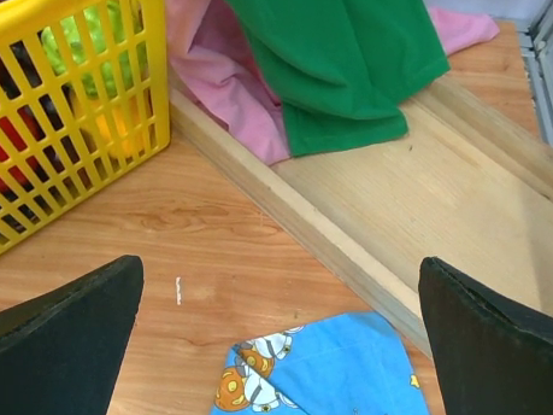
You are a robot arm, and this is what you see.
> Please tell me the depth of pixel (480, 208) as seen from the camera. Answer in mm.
472mm from the camera.
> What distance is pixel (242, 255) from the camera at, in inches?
Depth: 17.6in.
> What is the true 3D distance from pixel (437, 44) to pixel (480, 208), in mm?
roughly 183mm
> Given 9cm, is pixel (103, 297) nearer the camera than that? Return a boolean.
false
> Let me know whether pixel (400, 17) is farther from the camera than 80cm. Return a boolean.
false
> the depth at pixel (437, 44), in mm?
Roughly 499mm from the viewpoint.
